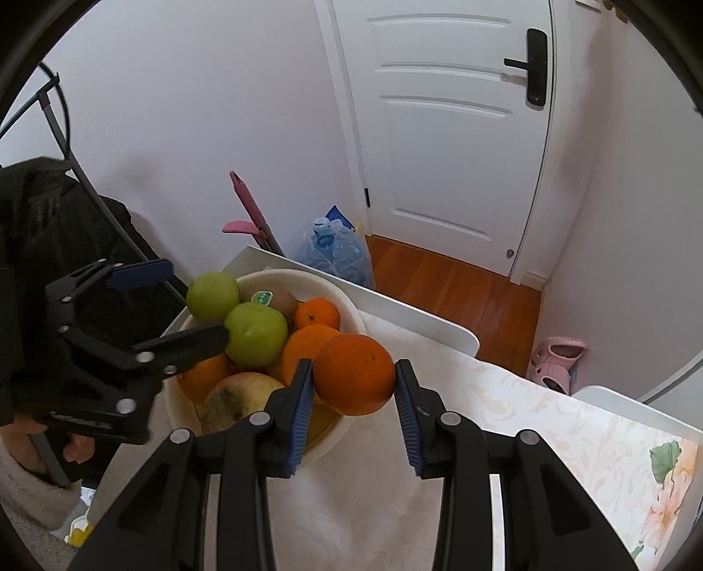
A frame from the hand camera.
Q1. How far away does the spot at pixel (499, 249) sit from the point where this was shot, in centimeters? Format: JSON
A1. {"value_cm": 104.8}

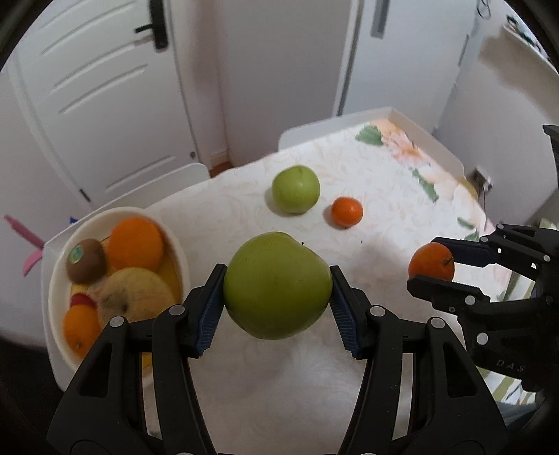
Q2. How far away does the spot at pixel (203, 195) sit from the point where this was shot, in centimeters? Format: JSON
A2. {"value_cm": 25.0}

